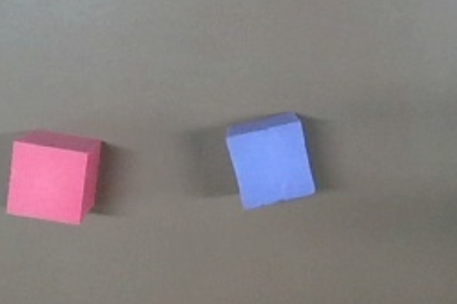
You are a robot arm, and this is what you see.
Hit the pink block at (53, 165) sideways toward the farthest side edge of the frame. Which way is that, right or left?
right
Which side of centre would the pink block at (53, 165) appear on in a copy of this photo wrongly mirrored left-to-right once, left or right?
right
